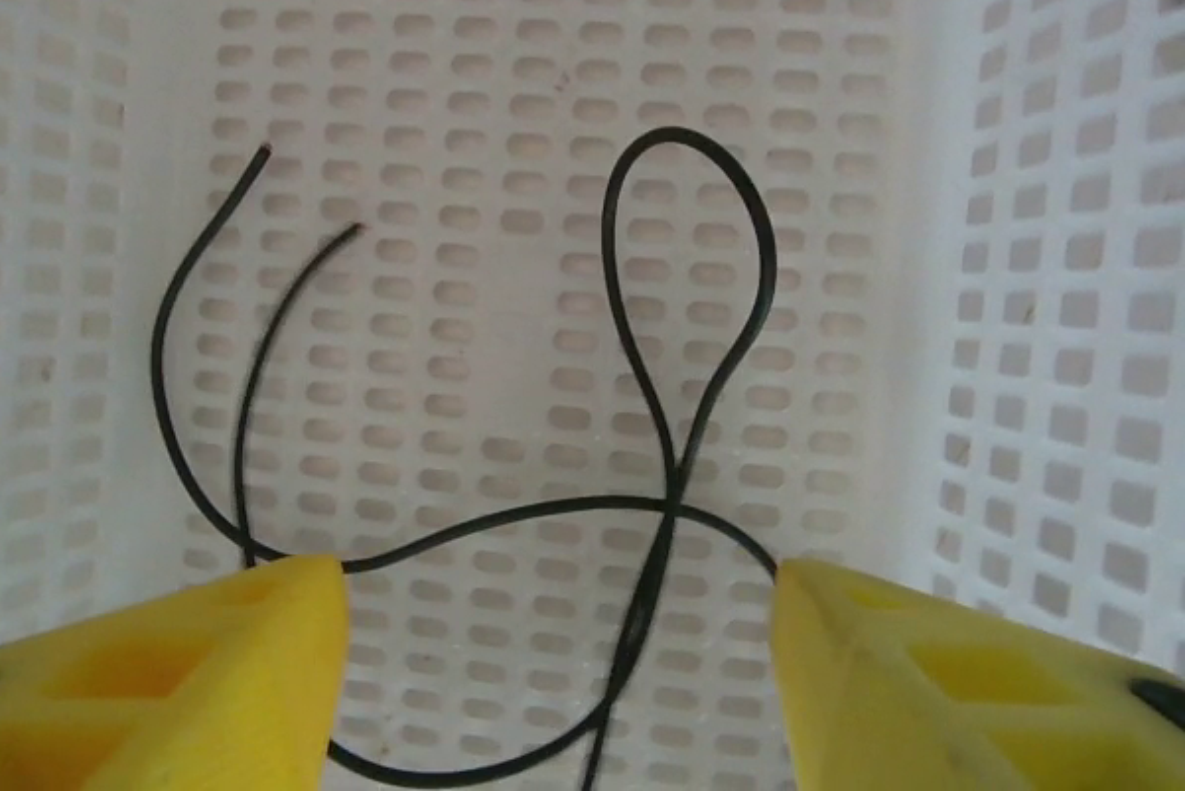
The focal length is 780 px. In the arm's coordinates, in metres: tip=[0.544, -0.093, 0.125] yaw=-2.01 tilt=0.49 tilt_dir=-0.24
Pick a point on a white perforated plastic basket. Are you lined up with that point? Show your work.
White perforated plastic basket: pixel (929, 40)
Spot straight below the gripper: (599, 460)
Gap right in the image ≈ 0.075 m
Gap up in the image ≈ 0.098 m
Image right, in the arm's axes = (cos(yaw), sin(yaw)) = (cos(-2.01), sin(-2.01)) = (-0.425, -0.905)
Image up, in the arm's axes = (-sin(yaw), cos(yaw)) = (0.905, -0.425)
Move = gap right · image right + gap up · image up = 0.075 · (-0.425, -0.905) + 0.098 · (0.905, -0.425) = (0.057, -0.110) m
Goal = tip + move = (0.544, -0.093) + (0.057, -0.110) = (0.601, -0.203) m
Length of the move = √(0.057² + (-0.110)²) = 0.124 m
Lined up (within 0.02 m)? 0.124 ≥ 0.02, so no
